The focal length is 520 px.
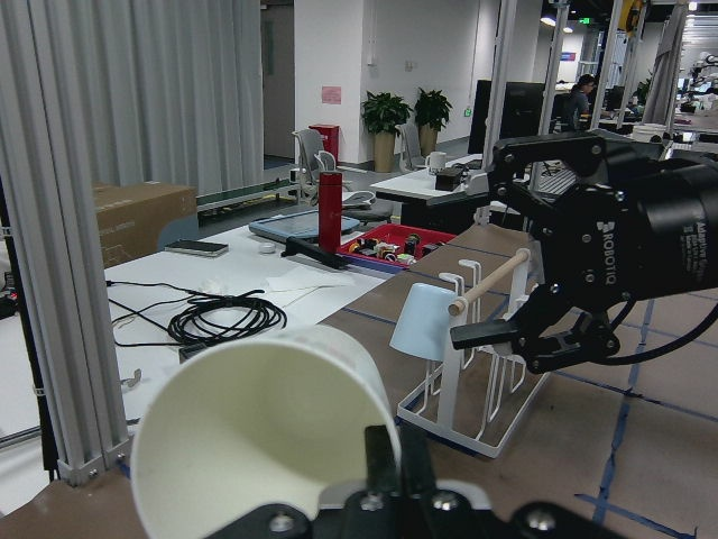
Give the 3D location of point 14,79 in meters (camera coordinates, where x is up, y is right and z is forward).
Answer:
(0.145, -0.262, 0.390)

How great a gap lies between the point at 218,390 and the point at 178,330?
33.37 inches

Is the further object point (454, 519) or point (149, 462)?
point (149, 462)

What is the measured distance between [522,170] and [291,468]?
0.684ft

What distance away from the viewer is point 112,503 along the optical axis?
1.648 ft

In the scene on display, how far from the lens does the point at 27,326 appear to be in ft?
1.541

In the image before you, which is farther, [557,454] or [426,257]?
[426,257]

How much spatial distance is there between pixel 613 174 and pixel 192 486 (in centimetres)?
28.1

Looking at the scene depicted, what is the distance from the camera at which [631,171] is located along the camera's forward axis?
12.42 inches

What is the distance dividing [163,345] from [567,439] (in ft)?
2.273

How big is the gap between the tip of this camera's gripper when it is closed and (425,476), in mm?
34

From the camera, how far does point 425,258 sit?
1198mm

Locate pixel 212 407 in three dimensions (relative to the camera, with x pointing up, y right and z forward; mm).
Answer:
(-48, -52, 183)

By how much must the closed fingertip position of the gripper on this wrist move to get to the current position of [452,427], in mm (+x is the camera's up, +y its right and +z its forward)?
(-133, 99, 478)

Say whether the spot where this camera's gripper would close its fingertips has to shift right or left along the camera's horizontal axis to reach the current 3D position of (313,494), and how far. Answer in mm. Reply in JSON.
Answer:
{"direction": "left", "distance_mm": 30}

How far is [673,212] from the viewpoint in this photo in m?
0.292

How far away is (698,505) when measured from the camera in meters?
0.537

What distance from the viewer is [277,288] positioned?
1.208 m

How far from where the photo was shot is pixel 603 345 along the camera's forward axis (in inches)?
13.21

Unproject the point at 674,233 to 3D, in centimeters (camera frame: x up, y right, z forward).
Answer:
(2.2, 17.5, 29.1)

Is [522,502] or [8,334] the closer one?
[522,502]

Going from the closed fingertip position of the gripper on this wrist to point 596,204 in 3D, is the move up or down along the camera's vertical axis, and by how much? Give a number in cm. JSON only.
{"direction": "up", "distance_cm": 9.7}

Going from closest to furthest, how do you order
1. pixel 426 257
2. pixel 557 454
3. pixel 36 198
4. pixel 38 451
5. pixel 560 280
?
pixel 560 280 → pixel 36 198 → pixel 557 454 → pixel 38 451 → pixel 426 257

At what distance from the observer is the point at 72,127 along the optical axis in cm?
43.4

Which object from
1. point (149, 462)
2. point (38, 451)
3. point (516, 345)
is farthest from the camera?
point (38, 451)

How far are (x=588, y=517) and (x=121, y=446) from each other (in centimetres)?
48.3

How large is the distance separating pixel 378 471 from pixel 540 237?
22.4 cm
